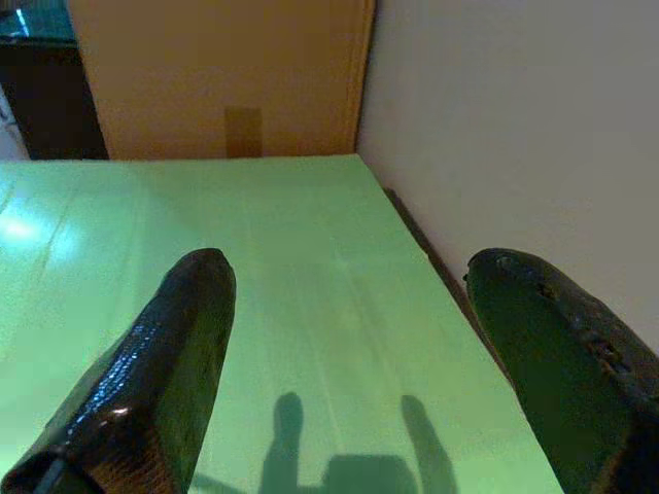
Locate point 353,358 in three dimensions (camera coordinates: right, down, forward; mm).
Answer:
(17, 80, 287)

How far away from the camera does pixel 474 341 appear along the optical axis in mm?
313

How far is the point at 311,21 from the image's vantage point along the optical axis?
0.46m

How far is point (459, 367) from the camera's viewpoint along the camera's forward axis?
29.1cm

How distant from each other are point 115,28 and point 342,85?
0.839 ft

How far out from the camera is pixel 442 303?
1.119 feet

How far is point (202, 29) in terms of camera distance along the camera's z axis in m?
0.44

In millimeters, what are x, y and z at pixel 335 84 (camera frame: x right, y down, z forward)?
(7, -197, 517)

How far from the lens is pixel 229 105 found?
49.8cm

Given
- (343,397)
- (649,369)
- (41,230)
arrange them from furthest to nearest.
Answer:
(41,230) → (343,397) → (649,369)

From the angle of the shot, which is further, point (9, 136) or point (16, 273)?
point (9, 136)

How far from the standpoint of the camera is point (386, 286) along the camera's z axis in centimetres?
34.9

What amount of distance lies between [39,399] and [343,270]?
226 millimetres

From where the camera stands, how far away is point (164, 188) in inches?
17.00

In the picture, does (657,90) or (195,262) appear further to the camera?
(657,90)

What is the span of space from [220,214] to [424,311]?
8.39 inches

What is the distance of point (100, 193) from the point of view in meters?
0.41

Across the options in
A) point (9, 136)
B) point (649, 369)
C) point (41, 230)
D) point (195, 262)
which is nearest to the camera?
point (649, 369)

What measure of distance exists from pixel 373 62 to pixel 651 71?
35.8 centimetres

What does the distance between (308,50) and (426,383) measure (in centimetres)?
38.8

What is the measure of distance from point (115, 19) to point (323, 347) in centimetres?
39.3

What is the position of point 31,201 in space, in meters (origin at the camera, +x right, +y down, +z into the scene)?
(-0.281, -0.039, 0.390)

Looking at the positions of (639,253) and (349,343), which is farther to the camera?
(349,343)
